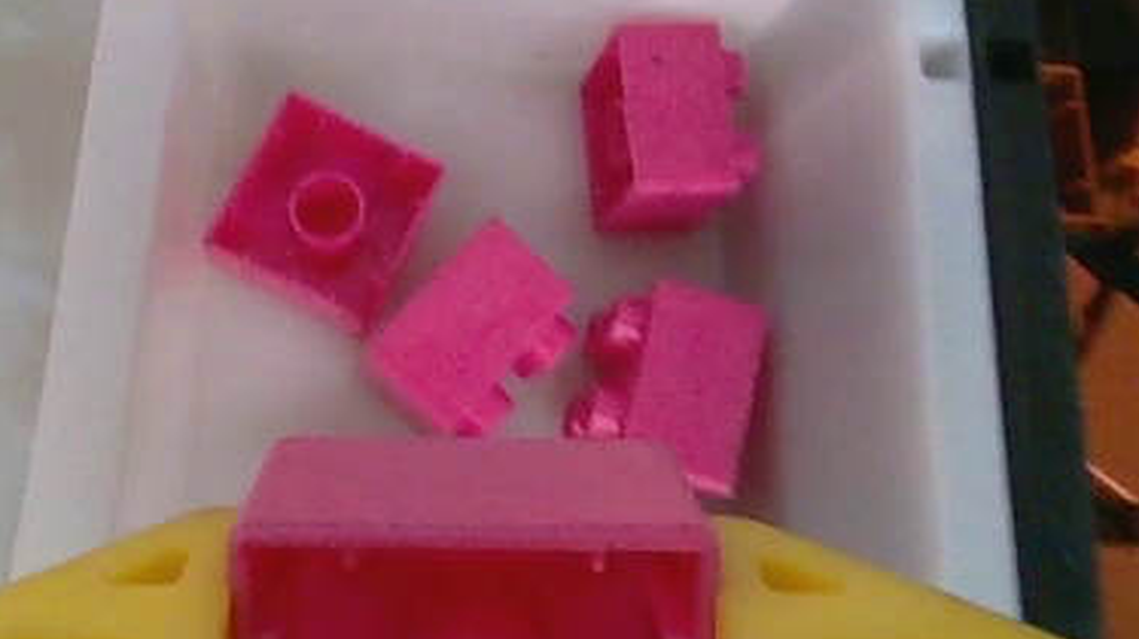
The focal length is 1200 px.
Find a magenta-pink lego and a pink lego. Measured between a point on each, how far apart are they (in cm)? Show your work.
Magenta-pink lego: at (485, 317), depth ≈ 19.6 cm
Pink lego: at (321, 217), depth ≈ 20.9 cm
Gap in the image plane ≈ 3.2 cm
Depth gap = 20.9 - 19.6 = 1.3 cm
Total distance = √(gap in the image plane² + depth gap²) = √(3.2² + 1.3²) = 3.5 cm
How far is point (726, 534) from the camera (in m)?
0.087
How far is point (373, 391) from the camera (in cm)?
22.0
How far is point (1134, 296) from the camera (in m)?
0.244
